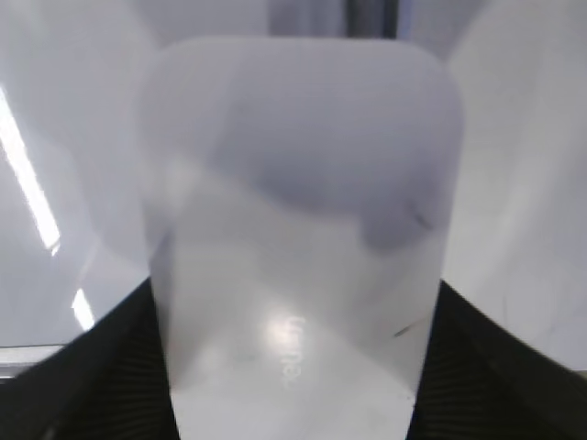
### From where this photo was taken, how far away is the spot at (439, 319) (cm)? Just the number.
9.4

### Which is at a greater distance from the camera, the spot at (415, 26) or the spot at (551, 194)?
spot at (551, 194)

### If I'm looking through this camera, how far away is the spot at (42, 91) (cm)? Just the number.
13.4

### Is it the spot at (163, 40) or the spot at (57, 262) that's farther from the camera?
spot at (57, 262)

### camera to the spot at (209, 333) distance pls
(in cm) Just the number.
10.0

